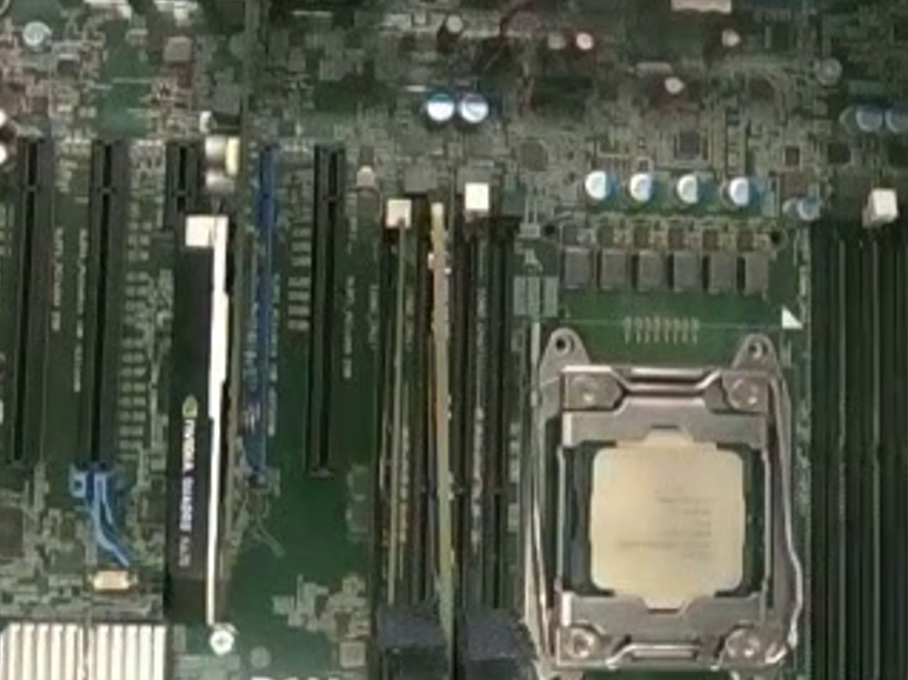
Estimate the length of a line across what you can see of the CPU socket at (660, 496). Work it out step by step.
Physical size ≈ 8.2 cm
Edge pixels: (657, 370), (665, 669)
Apparent size = √((665 - 657)² + (669 - 370)²) = 299 px
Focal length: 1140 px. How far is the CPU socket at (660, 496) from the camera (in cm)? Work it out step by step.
Distance from the camera = focal length · physical size / apparent size = 1140 · 8.2 / 299 = 31.3 cm
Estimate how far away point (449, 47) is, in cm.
32.4
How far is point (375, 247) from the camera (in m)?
0.319
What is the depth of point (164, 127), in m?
0.319
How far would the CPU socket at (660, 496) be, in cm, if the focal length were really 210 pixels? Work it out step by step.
Distance from the camera = focal length · physical size / apparent size = 210 · 8.2 / 299 = 5.8 cm
